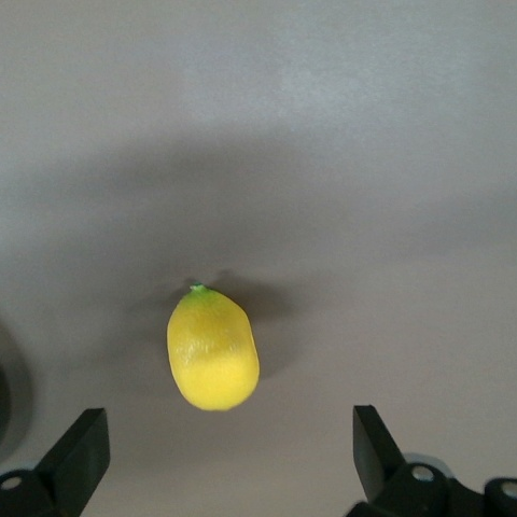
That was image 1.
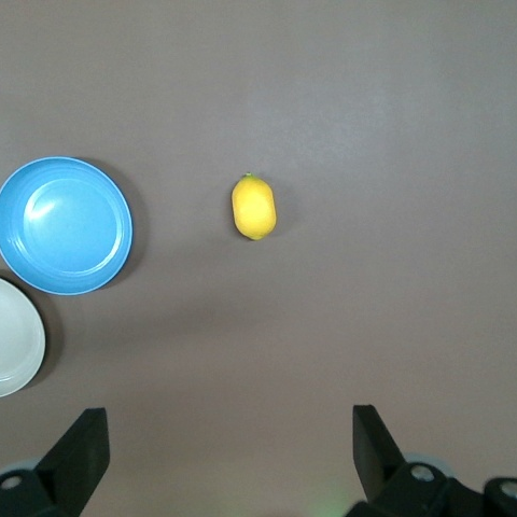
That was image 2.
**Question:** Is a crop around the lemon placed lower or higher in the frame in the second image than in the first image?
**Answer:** Higher.

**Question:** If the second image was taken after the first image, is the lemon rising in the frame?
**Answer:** Yes.

